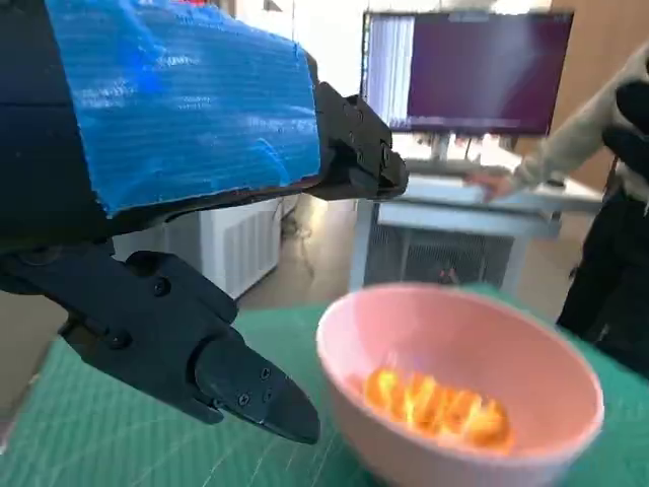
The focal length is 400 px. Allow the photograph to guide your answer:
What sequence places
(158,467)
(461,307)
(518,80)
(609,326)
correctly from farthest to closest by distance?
(518,80) → (609,326) → (461,307) → (158,467)

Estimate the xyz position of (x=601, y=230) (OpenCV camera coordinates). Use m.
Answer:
(0.663, -0.036, 0.937)

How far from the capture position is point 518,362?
0.331 meters

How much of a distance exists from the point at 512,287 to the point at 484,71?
29.32 inches

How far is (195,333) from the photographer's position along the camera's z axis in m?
0.089

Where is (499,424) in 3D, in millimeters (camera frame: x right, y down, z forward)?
(121, 122, 270)

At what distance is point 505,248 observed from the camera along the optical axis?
1387 millimetres

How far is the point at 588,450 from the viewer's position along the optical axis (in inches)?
12.72

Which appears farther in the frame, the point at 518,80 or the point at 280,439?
the point at 518,80

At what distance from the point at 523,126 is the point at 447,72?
294mm

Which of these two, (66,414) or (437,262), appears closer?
(66,414)

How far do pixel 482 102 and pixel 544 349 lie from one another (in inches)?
41.94

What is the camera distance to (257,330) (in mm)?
457

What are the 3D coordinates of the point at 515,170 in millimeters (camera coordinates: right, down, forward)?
(524, -205, 1078)

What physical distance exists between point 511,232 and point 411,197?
31.2 centimetres

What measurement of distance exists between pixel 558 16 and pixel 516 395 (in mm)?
1201

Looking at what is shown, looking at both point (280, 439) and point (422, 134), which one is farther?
point (422, 134)

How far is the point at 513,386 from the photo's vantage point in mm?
327

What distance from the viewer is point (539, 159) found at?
1.031 m

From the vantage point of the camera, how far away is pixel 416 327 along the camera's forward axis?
0.370 m

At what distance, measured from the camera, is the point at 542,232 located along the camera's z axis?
1.146 meters

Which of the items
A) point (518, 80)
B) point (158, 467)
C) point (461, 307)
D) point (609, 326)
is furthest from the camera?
point (518, 80)
